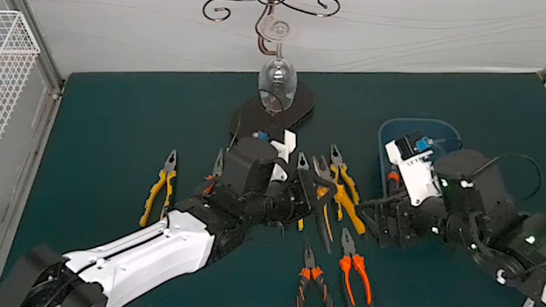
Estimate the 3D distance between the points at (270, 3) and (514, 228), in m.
0.563
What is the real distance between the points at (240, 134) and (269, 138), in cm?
32.7
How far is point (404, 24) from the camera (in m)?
1.208
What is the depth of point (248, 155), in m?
0.677
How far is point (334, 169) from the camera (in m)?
1.059
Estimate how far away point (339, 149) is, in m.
1.092
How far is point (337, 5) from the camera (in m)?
0.897
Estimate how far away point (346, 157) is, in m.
1.085
